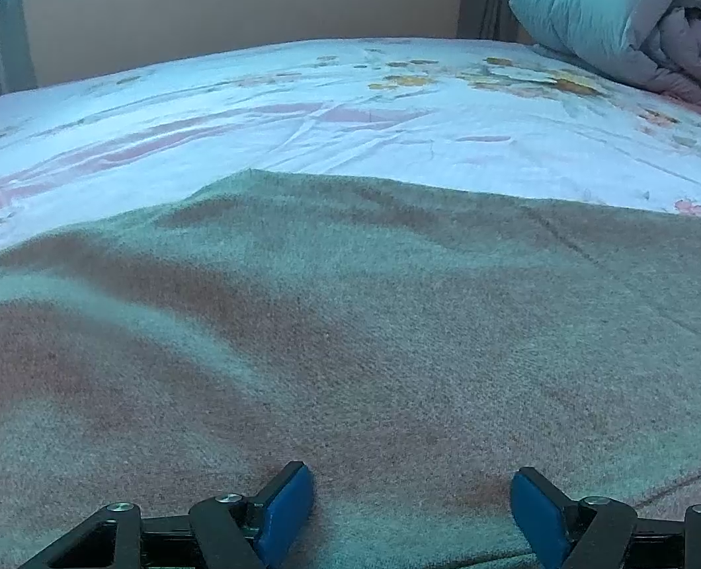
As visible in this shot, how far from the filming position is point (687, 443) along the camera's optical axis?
5.66 inches

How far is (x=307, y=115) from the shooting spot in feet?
1.570

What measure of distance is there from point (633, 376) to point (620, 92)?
77.6cm

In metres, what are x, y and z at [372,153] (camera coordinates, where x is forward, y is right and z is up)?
(0.378, 0.016, 0.104)

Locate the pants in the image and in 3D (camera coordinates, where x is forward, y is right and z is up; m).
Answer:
(380, 334), at (0.187, 0.011, -0.019)

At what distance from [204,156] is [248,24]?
1.364 metres

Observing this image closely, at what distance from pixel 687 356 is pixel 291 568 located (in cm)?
19.0

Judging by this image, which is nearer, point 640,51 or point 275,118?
point 275,118

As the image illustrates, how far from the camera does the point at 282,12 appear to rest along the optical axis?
4.879 feet

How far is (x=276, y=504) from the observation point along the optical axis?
0.339 feet

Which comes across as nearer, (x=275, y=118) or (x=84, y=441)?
(x=84, y=441)

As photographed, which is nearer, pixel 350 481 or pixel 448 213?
pixel 350 481

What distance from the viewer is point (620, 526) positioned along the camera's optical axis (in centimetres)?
7.7

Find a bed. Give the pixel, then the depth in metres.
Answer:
[413,102], 0.519 metres

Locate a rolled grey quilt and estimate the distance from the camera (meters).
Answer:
(645, 23), 0.711 meters

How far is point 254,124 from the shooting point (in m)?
0.463

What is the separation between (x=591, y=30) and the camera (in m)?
0.849

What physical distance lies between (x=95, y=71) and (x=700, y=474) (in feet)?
6.012

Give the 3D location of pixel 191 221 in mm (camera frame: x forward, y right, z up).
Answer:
(254, -86, 36)

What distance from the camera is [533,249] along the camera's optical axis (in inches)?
9.62
